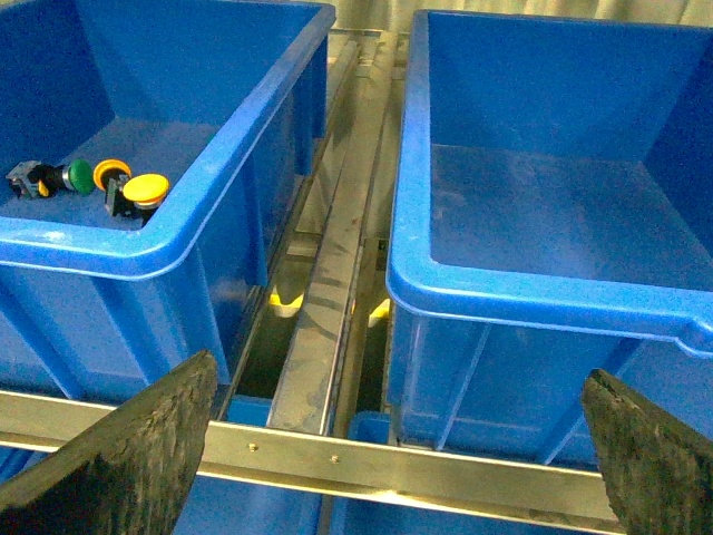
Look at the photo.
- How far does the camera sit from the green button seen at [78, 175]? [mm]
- 486 millimetres
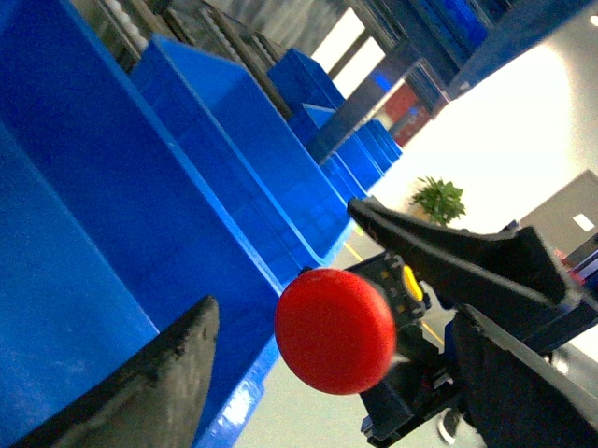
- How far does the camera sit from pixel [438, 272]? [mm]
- 156 millimetres
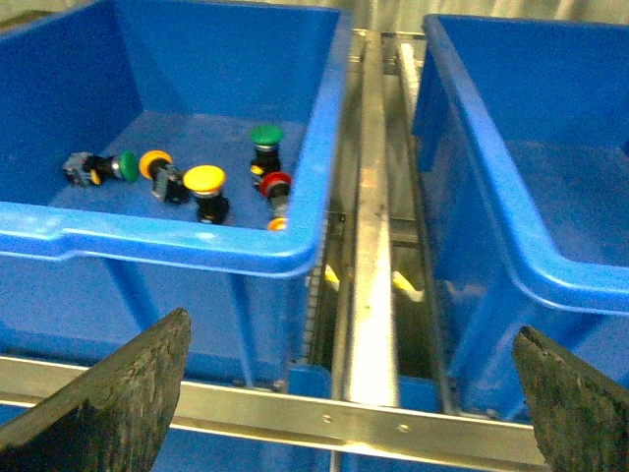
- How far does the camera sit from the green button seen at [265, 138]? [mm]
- 492 millimetres
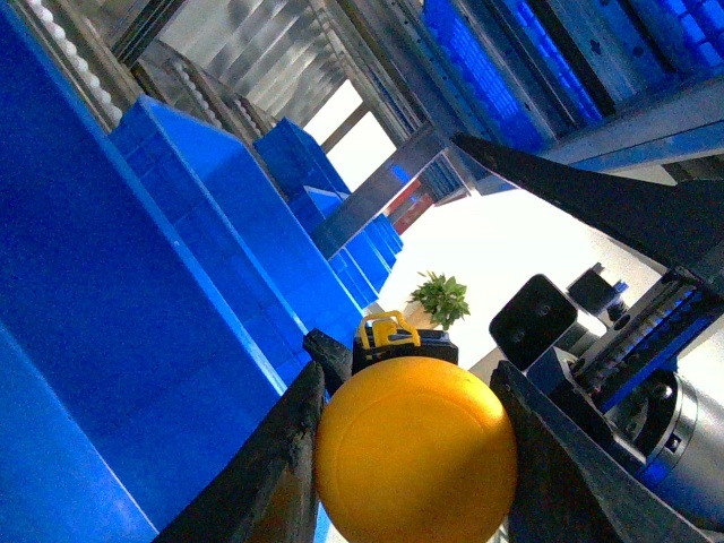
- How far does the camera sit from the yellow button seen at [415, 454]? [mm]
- 79 millimetres
